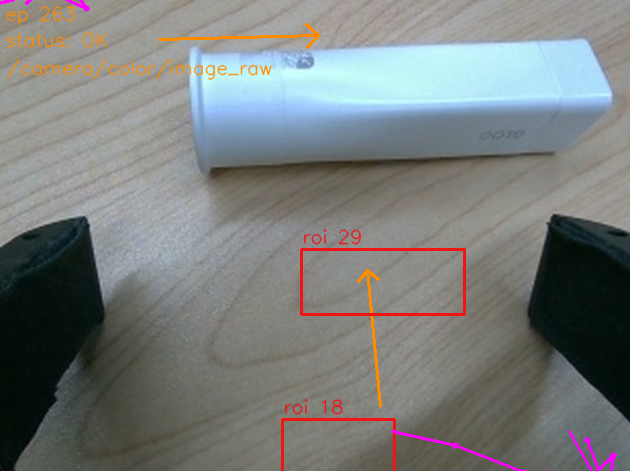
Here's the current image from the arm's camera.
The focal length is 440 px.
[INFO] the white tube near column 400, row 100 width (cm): 2
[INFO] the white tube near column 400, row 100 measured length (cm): 9
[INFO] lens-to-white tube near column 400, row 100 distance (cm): 9
